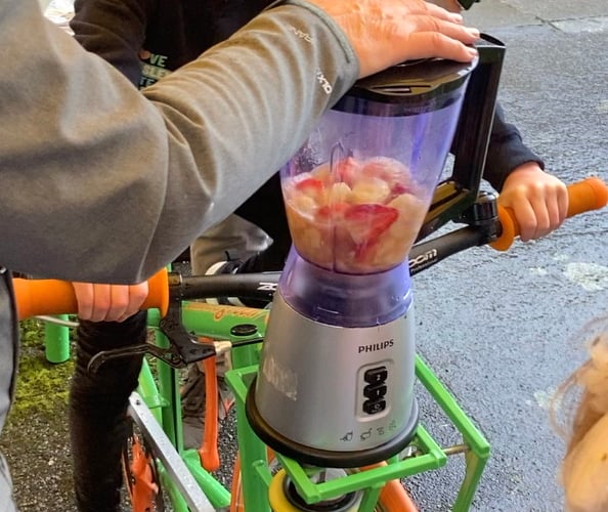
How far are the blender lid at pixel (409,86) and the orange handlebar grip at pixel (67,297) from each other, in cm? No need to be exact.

35 centimeters

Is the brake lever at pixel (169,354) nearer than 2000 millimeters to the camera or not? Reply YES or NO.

YES

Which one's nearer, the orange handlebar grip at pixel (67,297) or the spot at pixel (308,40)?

the spot at pixel (308,40)

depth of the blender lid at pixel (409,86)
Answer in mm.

976 millimeters

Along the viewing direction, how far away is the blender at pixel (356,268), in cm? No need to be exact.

106 centimeters

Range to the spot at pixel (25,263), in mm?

886 millimeters

